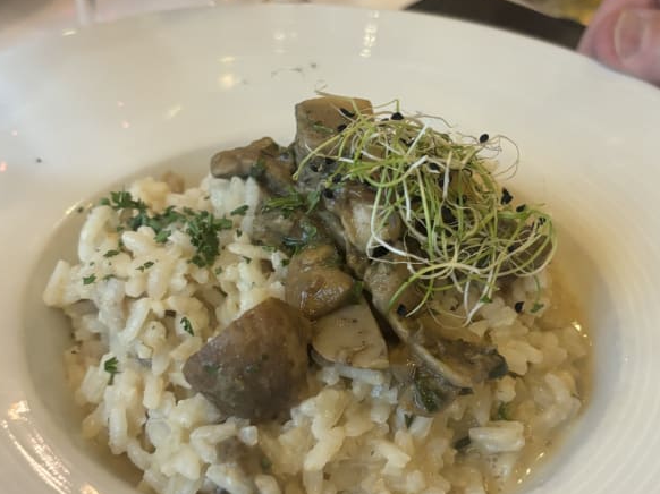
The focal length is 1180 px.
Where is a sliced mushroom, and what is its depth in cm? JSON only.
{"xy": [429, 331], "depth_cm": 36.2}
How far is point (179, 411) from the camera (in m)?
0.35
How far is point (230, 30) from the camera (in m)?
0.48
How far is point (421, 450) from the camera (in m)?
0.37
